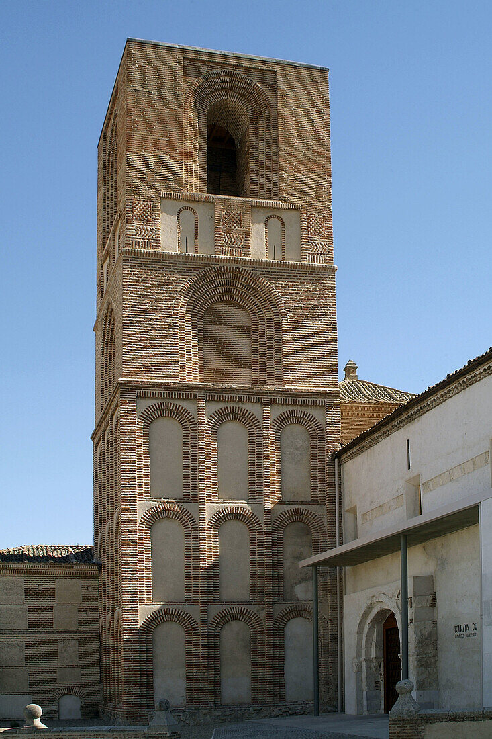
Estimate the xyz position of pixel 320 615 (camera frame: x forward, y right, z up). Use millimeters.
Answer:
(22984, 1613, -5324)

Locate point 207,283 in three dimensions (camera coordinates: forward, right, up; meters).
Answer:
(24.52, -0.90, 1.99)

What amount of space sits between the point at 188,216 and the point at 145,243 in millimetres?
1301

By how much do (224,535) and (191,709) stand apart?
145 inches

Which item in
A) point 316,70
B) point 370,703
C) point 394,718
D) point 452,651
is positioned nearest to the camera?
point 394,718

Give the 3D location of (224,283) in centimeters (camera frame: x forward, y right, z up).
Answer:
(2464, -50, 199)

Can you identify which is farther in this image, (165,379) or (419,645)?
(165,379)

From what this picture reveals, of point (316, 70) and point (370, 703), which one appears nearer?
point (370, 703)

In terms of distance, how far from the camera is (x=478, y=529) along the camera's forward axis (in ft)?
53.5

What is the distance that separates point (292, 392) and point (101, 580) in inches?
248

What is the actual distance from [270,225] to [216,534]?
7.51 meters

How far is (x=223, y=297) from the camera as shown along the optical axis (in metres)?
24.7

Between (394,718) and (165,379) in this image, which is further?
(165,379)

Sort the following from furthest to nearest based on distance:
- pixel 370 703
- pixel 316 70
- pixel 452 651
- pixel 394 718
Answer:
pixel 316 70, pixel 370 703, pixel 452 651, pixel 394 718

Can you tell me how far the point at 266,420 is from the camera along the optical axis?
23781mm

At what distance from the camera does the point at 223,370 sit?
2430cm

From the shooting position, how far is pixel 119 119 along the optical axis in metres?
26.2

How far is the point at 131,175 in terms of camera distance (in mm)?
24656

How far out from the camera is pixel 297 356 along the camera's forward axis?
963 inches

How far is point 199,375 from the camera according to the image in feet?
78.7

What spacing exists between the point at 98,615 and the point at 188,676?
378cm

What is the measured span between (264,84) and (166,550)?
11.9m

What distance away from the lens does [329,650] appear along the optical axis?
74.8ft
